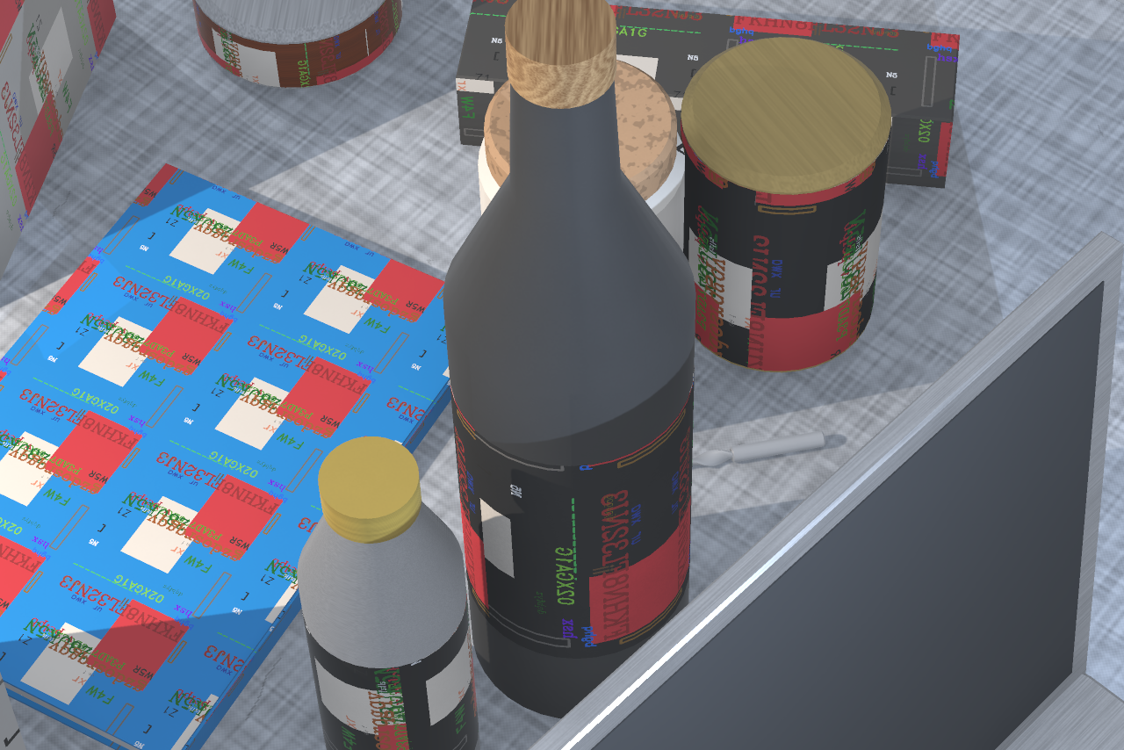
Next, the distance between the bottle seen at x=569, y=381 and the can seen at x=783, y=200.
18.4 centimetres
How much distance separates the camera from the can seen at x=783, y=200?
100.3 centimetres
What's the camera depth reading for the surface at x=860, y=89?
102.2 centimetres
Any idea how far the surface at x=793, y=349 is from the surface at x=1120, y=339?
12.6 centimetres
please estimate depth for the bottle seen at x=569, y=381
84.7 centimetres
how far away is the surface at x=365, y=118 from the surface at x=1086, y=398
39.8 centimetres
